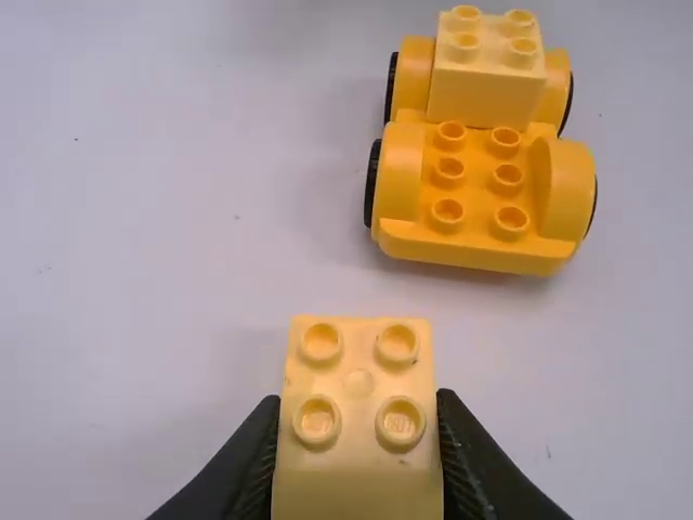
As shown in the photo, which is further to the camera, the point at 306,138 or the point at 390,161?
the point at 306,138

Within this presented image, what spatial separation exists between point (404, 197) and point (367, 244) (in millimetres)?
27

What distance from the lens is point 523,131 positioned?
0.130m

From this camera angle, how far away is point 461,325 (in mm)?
118

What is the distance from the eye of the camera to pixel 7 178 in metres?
0.148

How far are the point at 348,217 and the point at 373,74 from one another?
0.269ft

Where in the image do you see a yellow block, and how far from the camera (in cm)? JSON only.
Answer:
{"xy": [357, 477], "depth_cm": 8.0}

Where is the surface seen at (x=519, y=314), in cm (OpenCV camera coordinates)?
(4.6, 1.4, 12.0)

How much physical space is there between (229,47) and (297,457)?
18.7cm

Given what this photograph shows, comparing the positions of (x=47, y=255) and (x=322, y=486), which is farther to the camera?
(x=47, y=255)

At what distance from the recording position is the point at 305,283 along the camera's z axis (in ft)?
0.411

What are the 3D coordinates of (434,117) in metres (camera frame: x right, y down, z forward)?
(0.025, -0.046, 0.132)

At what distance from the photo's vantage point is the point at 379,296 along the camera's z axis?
123mm

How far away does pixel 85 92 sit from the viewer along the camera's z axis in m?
0.177

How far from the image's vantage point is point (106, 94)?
176mm

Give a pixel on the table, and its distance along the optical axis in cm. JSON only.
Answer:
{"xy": [164, 239], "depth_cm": 13.3}

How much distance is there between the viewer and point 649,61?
0.192m

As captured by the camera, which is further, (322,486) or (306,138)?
(306,138)
